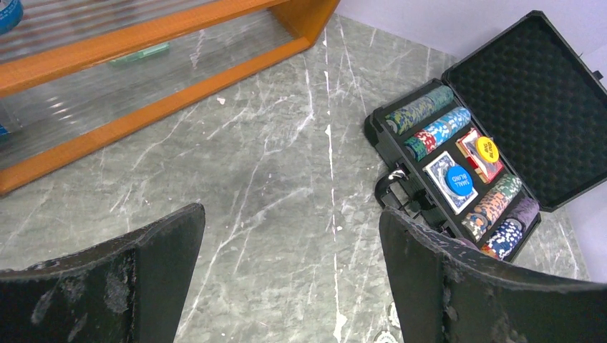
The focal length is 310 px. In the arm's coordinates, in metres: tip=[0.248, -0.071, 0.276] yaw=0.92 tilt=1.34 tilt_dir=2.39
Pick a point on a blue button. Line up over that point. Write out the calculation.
Blue button: at (459, 180)
Spot straight below the gripper: (211, 271)
Offset right in the picture ≈ 0.351 m
Offset up in the picture ≈ 0.148 m
Picture right, in the arm's axes = (cos(yaw), sin(yaw)) = (cos(0.92), sin(0.92)) = (0.606, 0.796)
Picture up, in the arm's axes = (-sin(yaw), cos(yaw)) = (-0.796, 0.606)
Move = offset right · picture right + offset up · picture up = 0.351 · (0.606, 0.796) + 0.148 · (-0.796, 0.606) = (0.095, 0.369) m
Target = tip + move = (0.248, -0.071) + (0.095, 0.369) = (0.343, 0.298) m
Distance to move = √(0.095² + 0.369²) = 0.381 m
Lined up already (within 0.02 m)? 0.381 ≥ 0.02, so no
